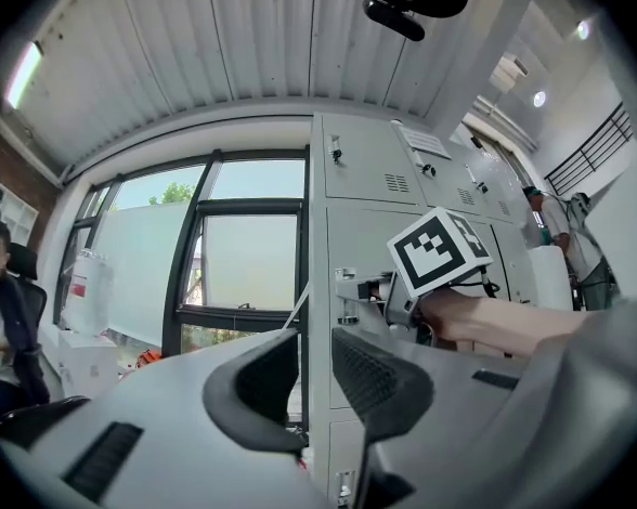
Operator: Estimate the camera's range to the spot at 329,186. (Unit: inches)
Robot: ~15 in
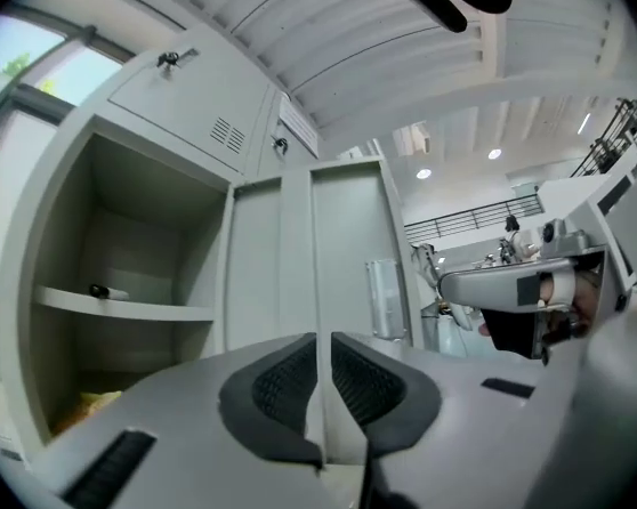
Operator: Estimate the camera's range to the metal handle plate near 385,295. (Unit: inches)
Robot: ~7 in
